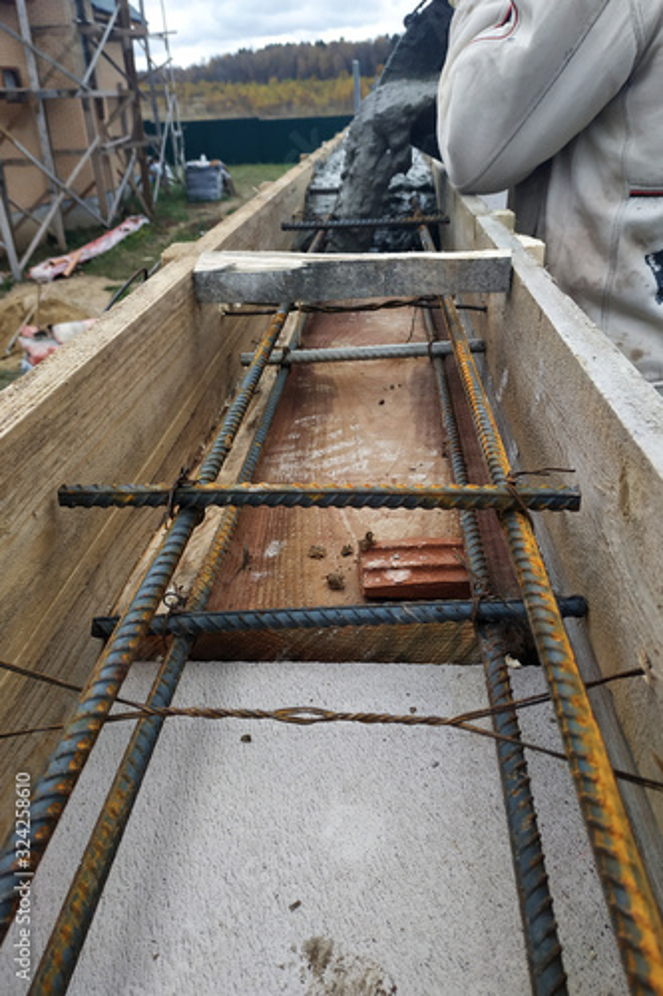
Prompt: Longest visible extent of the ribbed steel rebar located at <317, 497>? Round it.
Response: 0.34 meters

